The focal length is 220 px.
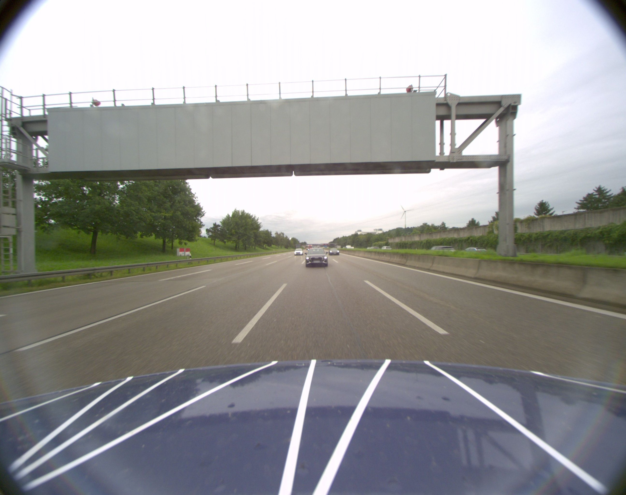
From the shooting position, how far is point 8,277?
1090 cm

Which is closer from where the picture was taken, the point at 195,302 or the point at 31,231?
the point at 195,302

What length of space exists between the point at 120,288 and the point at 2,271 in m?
8.55

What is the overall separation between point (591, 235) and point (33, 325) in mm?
47885

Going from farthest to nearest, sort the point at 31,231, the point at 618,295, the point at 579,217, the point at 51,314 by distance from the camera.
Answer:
the point at 579,217 → the point at 31,231 → the point at 51,314 → the point at 618,295

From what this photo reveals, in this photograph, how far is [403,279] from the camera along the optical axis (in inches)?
403

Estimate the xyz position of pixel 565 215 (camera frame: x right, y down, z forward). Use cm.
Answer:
(3622, -487, 3162)

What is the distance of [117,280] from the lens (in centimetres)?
1337

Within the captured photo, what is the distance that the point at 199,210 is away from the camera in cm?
3645

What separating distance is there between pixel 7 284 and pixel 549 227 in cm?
5511

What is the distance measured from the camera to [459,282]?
8.97 meters

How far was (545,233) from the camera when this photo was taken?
3370cm

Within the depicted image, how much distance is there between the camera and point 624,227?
24.5m

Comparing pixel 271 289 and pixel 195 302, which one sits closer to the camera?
pixel 195 302

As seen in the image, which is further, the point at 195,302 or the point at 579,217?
the point at 579,217

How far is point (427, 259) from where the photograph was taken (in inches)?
521

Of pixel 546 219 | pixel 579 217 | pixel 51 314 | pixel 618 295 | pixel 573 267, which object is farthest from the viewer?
pixel 546 219

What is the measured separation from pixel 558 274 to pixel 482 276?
8.69 ft

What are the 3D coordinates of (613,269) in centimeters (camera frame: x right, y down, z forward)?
(713, 46, 523)

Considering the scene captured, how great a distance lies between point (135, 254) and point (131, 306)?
28.7 metres

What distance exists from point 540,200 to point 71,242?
279 feet

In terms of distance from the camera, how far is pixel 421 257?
45.8ft

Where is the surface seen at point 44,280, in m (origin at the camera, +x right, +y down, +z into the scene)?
(-12.66, 1.40, 10.32)
